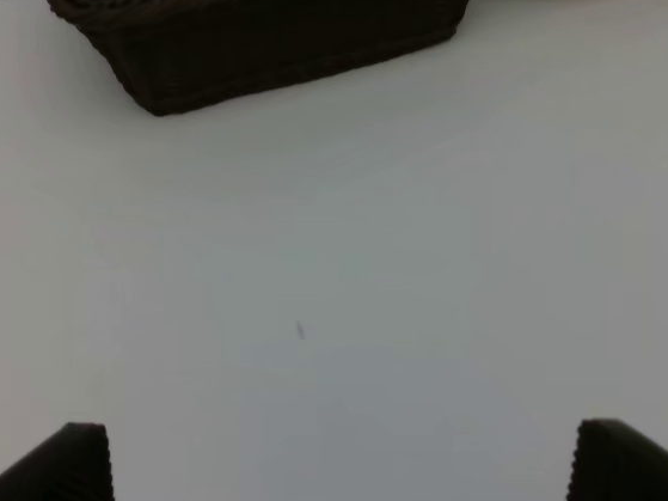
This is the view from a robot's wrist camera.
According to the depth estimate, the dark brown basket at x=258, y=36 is 45.8 cm from the camera.
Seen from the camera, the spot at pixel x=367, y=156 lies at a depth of 47.2 cm.
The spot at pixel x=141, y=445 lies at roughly 35.9 cm from the camera.
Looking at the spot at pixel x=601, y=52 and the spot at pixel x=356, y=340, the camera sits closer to the spot at pixel x=356, y=340.
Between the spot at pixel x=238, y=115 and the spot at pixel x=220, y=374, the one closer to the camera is the spot at pixel x=220, y=374.
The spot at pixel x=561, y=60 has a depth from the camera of 52.0 cm.
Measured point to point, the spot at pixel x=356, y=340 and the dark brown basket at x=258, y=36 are 20.3 cm apart.
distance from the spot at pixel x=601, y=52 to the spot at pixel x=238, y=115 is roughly 25.9 cm
